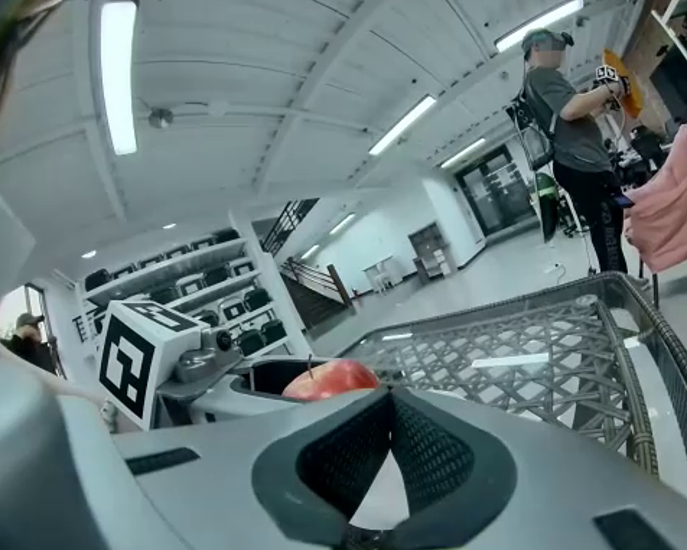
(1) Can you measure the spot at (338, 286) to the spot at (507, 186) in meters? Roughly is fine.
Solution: 4.8 m
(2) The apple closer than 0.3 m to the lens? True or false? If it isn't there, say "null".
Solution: True
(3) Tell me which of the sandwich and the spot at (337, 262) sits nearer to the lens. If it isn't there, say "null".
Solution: null
